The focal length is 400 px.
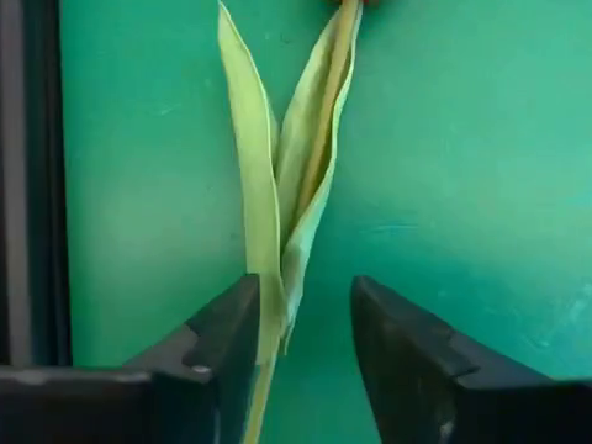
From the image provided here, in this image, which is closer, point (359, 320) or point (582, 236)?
point (359, 320)

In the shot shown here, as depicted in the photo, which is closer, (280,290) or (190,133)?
(280,290)

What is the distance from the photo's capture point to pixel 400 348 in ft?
0.242

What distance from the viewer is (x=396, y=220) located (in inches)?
5.08

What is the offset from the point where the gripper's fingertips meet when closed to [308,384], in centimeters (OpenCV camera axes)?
(0.3, 3.0, 1.4)

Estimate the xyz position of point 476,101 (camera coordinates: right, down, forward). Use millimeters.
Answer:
(56, -37, 129)

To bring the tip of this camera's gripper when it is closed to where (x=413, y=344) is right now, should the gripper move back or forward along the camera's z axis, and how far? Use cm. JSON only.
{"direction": "back", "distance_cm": 4.1}

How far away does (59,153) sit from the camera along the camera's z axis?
13.3cm

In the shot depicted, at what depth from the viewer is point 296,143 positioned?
0.380ft

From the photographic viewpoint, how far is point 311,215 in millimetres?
108

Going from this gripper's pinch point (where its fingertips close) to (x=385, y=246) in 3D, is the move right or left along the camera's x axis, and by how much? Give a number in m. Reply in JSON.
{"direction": "right", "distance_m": 0.027}

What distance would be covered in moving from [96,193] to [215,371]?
0.101 metres

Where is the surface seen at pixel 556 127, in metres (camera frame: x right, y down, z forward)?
(0.079, -0.029, 0.127)

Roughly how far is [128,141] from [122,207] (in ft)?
0.077

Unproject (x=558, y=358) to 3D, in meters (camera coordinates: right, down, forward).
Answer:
(0.078, 0.041, 0.125)

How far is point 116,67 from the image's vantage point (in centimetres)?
13.6

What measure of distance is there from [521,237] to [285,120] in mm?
80

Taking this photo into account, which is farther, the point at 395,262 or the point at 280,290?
the point at 395,262

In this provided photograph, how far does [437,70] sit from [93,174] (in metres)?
0.120

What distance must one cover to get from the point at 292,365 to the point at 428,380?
0.067m

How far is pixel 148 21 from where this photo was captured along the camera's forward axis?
0.136 m

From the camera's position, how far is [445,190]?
0.129 m

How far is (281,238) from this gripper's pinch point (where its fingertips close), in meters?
0.017

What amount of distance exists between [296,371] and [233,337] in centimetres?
5.9

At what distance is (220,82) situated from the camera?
0.439 ft
